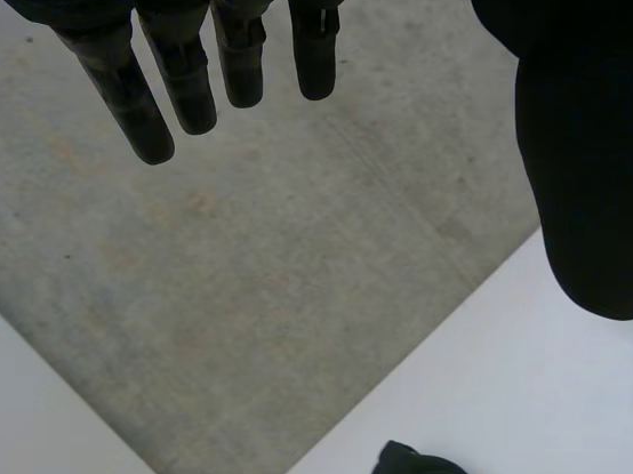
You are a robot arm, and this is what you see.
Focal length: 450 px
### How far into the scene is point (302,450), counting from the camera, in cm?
Roughly 70.0 cm from the viewpoint.

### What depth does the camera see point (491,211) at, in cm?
Roughly 75.5 cm.

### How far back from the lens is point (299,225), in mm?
Estimated at 714 mm.

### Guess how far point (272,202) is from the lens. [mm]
Around 710 mm.

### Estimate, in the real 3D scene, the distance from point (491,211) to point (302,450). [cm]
It comes to 50.2 cm.

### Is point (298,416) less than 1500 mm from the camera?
Yes

